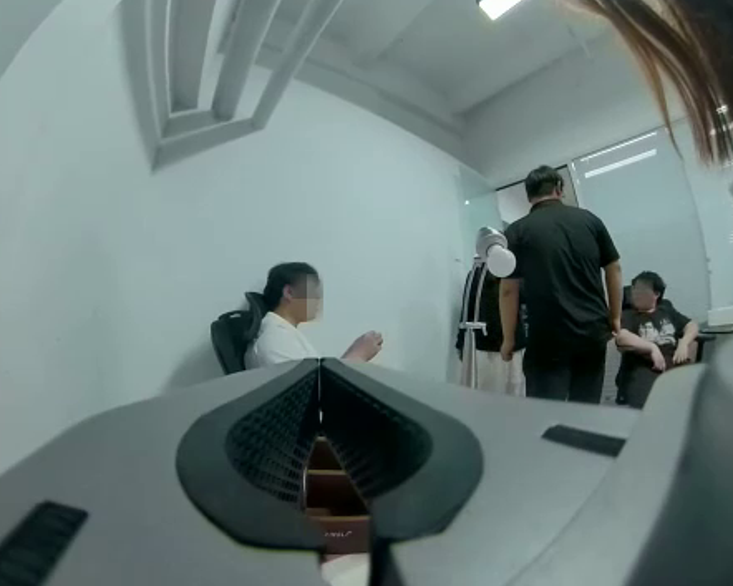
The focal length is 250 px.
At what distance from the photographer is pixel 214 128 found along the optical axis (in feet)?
3.224

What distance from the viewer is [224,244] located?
105.4 cm

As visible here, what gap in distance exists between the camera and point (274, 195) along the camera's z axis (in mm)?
1210

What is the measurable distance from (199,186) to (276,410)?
128.9cm

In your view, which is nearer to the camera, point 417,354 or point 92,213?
point 92,213

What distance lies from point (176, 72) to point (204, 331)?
123.8 cm

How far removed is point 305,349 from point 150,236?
852 mm

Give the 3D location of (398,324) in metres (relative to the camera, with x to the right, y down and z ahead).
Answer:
(0.221, 0.216, 1.755)

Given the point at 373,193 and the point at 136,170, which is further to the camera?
the point at 373,193

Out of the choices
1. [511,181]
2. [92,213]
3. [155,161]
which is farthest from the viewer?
[511,181]

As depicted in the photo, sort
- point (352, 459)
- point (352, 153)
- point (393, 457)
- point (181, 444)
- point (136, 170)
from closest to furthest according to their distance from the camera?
point (181, 444) → point (393, 457) → point (352, 459) → point (136, 170) → point (352, 153)

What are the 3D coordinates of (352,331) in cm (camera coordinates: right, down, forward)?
(-8.1, 22.8, 151.2)

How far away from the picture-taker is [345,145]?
1.535 metres

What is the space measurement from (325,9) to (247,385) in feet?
3.540

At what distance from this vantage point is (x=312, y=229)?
1.358m

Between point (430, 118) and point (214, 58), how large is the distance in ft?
7.901

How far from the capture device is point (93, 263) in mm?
446

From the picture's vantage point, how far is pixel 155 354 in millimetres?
868

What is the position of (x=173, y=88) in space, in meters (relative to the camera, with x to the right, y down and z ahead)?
(-0.921, -0.971, 0.726)

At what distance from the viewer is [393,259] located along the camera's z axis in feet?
5.745

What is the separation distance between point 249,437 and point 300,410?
30 mm

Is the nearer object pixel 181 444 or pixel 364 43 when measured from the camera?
pixel 181 444

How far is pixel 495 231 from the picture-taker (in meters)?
0.460
